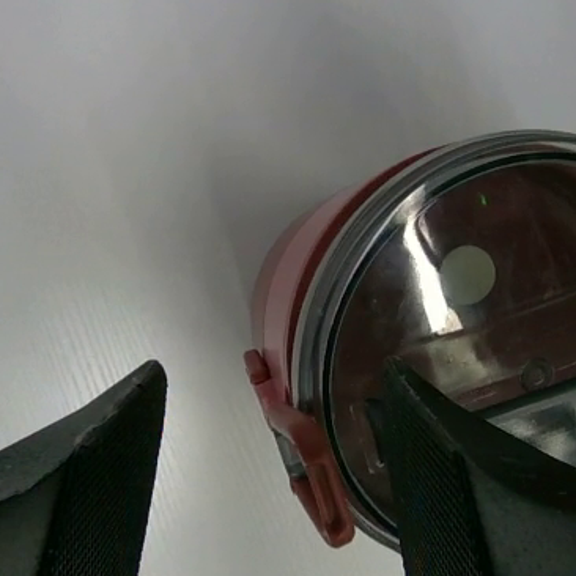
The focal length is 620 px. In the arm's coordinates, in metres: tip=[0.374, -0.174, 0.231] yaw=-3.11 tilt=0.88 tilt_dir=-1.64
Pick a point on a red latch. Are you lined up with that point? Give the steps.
Red latch: pixel (304, 449)
Where the gripper would land, going straight down: (228, 325)
Offset right in the image: about 0.014 m
Offset up in the image: about -0.025 m
Image right, in the arm's axes = (cos(yaw), sin(yaw)) = (cos(-3.11), sin(-3.11)) = (-1.000, -0.032)
Image up, in the arm's axes = (-sin(yaw), cos(yaw)) = (0.032, -1.000)
Move = offset right * image right + offset up * image up = 0.014 * (-1.000, -0.032) + (-0.025) * (0.032, -1.000) = (-0.015, 0.025) m
Goal = tip + move = (0.374, -0.174) + (-0.015, 0.025) = (0.359, -0.149) m
Length of the move = sqrt((-0.015)^2 + 0.025^2) = 0.029 m
Lined up (within 0.02 m)? 0.029 >= 0.02, so no
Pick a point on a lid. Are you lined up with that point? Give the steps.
Lid: pixel (516, 310)
Where the gripper would land, going straight down: (228, 325)
Offset right in the image: about 0.096 m
Offset up in the image: about 0.013 m
Image right, in the arm's axes = (cos(yaw), sin(yaw)) = (cos(-3.11), sin(-3.11)) = (-1.000, -0.032)
Image up, in the arm's axes = (-sin(yaw), cos(yaw)) = (0.032, -1.000)
Move = offset right * image right + offset up * image up = 0.096 * (-1.000, -0.032) + 0.013 * (0.032, -1.000) = (-0.096, -0.016) m
Goal = tip + move = (0.374, -0.174) + (-0.096, -0.016) = (0.278, -0.190) m
Length of the move = sqrt((-0.096)^2 + (-0.016)^2) = 0.097 m
Lined up (within 0.02 m)? 0.097 >= 0.02, so no
